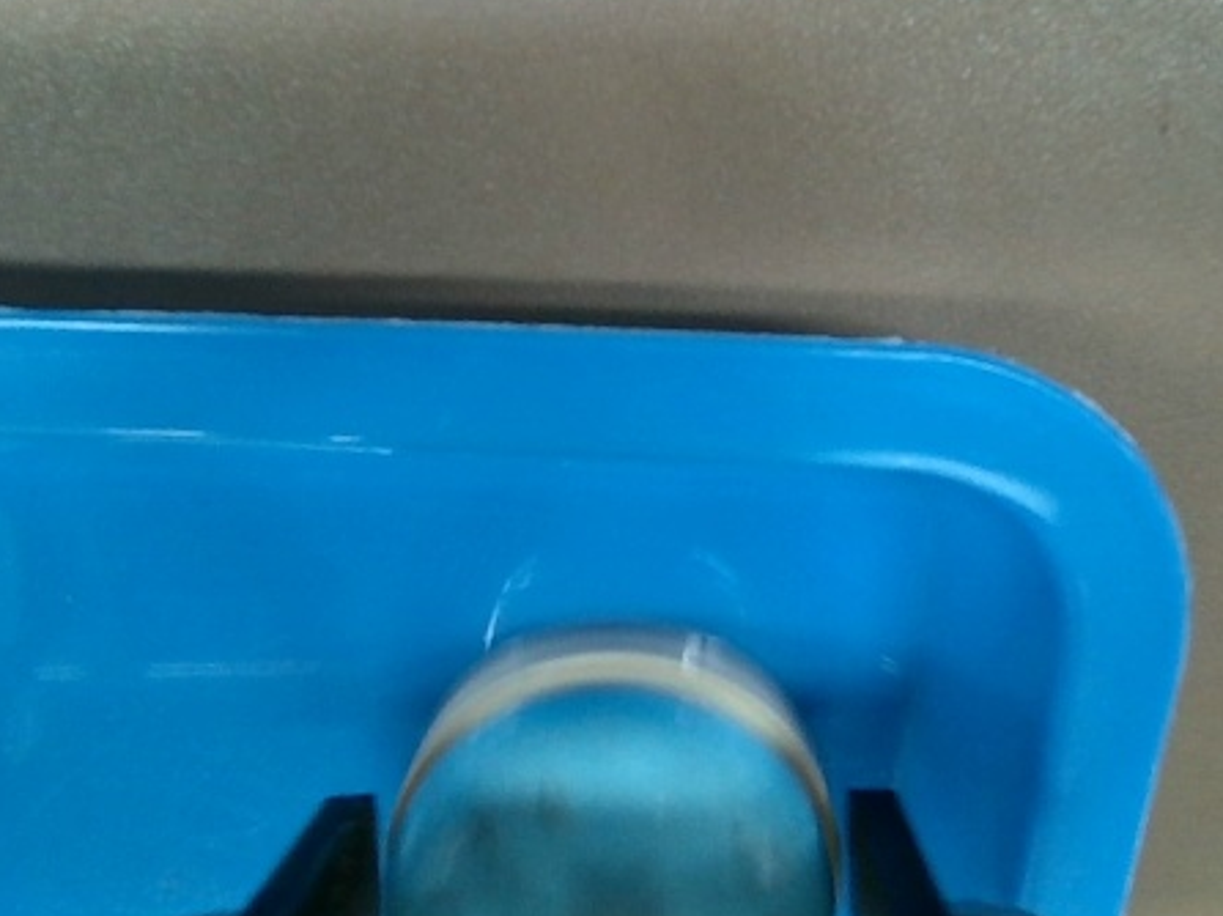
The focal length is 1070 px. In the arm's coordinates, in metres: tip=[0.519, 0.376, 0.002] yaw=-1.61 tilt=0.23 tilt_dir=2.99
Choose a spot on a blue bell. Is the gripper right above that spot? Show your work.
Blue bell: at (615, 868)
Where the gripper would land: (612, 814)
Offset right in the image ≈ 0.004 m
Offset up in the image ≈ 0.025 m, ignoring height (the point only appears below the landing spot because of the viewpoint)
Image right, in the arm's axes = (cos(yaw), sin(yaw)) = (cos(-1.61), sin(-1.61)) = (-0.039, -0.999)
Image up, in the arm's axes = (-sin(yaw), cos(yaw)) = (0.999, -0.039)
Move = offset right * image right + offset up * image up = 0.004 * (-0.039, -0.999) + 0.025 * (0.999, -0.039) = (0.025, -0.005) m
New position = tip + move = (0.519, 0.376) + (0.025, -0.005) = (0.544, 0.371) m
Length of the move = sqrt(0.025^2 + (-0.005)^2) = 0.025 m
Lined up (within 0.02 m)? 0.025 >= 0.02, so no
